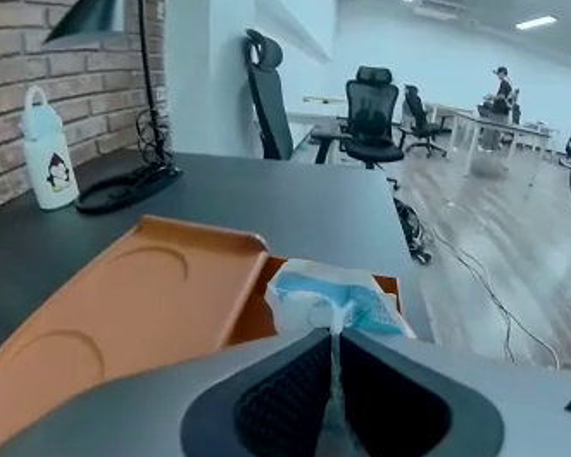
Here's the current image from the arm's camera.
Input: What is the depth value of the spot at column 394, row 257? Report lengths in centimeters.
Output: Its depth is about 33.8 cm.
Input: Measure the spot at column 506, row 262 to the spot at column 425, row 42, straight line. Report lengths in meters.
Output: 4.512 m or so.
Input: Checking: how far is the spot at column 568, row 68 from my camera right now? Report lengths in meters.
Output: Maybe 2.751 m.
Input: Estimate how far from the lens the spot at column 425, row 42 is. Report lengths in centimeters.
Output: Approximately 365.0 cm.
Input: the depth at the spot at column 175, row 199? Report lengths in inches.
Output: Looks like 19.2 in.
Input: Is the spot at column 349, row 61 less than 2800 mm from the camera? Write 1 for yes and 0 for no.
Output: 0
